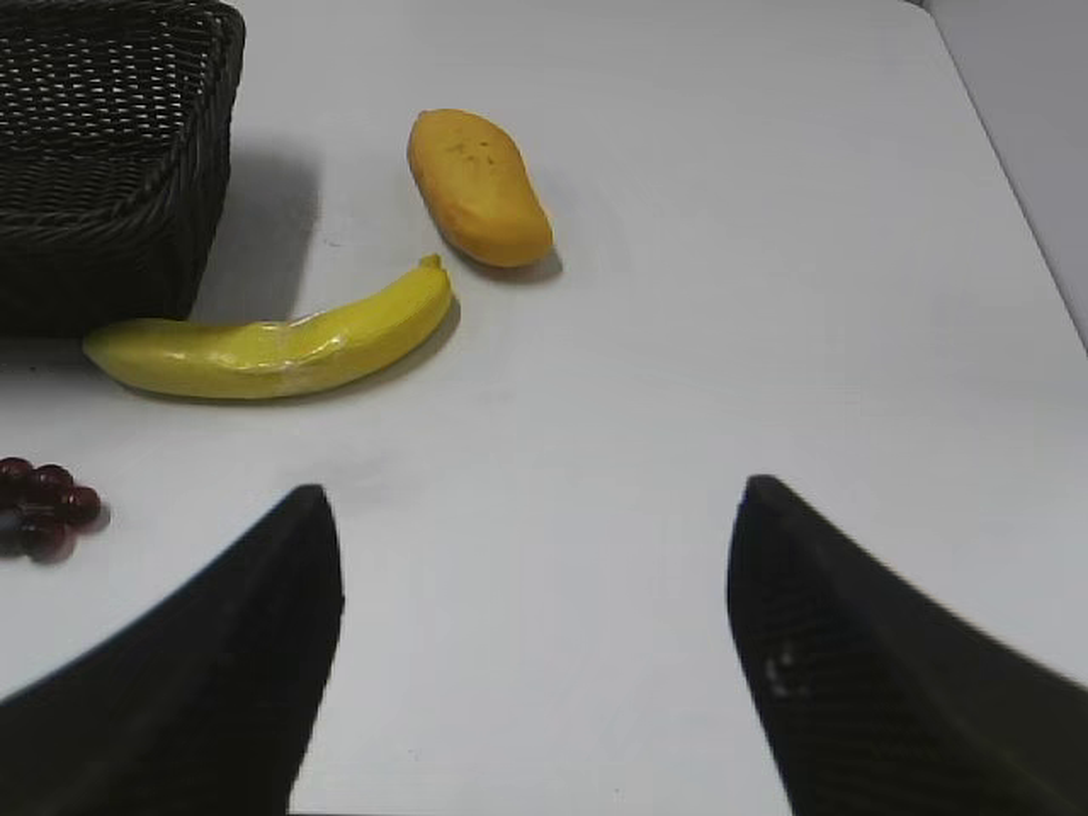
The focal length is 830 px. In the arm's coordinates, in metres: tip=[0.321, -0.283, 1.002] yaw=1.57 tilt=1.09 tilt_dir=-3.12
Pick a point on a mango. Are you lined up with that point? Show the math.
Mango: at (478, 189)
Where the gripper would land if lowered vertically: below the picture
Gap right in the picture ≈ -0.033 m
Gap up in the picture ≈ 0.295 m
Picture right, in the arm's axes = (cos(yaw), sin(yaw)) = (cos(1.57), sin(1.57)) = (0.001, 1.000)
Picture up, in the arm's axes = (-sin(yaw), cos(yaw)) = (-1.000, 0.001)
Move = gap right * picture right + gap up * picture up = -0.033 * (0.001, 1.000) + 0.295 * (-1.000, 0.001) = (-0.295, -0.033) m
Target = tip + move = (0.321, -0.283) + (-0.295, -0.033) = (0.026, -0.316) m
Length of the move = sqrt((-0.295)^2 + (-0.033)^2) = 0.297 m
Lined up (within 0.02 m)? 0.297 >= 0.02, so no
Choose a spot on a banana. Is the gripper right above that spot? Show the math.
Banana: at (272, 340)
Where the gripper would land if lowered vertically: below the picture
Gap right in the picture ≈ -0.126 m
Gap up in the picture ≈ 0.200 m
Picture right, in the arm's axes = (cos(yaw), sin(yaw)) = (cos(1.57), sin(1.57)) = (0.001, 1.000)
Picture up, in the arm's axes = (-sin(yaw), cos(yaw)) = (-1.000, 0.001)
Move = gap right * picture right + gap up * picture up = -0.126 * (0.001, 1.000) + 0.200 * (-1.000, 0.001) = (-0.200, -0.126) m
Target = tip + move = (0.321, -0.283) + (-0.200, -0.126) = (0.121, -0.409) m
Length of the move = sqrt((-0.200)^2 + (-0.126)^2) = 0.236 m
Lined up (within 0.02 m)? 0.236 >= 0.02, so no
